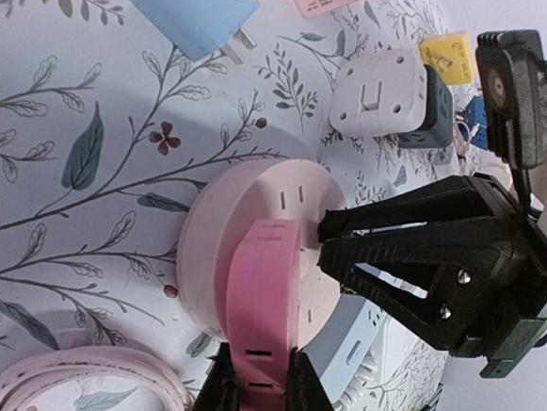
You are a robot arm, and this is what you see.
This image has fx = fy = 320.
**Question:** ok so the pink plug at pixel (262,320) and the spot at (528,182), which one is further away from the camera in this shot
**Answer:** spot at (528,182)

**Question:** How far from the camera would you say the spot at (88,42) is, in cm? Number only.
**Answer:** 10.3

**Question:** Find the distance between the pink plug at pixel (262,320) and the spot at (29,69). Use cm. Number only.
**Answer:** 11.9

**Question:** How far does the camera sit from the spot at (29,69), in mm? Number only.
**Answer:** 88

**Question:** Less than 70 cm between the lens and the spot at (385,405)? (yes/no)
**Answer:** yes

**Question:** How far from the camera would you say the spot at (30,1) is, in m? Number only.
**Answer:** 0.082

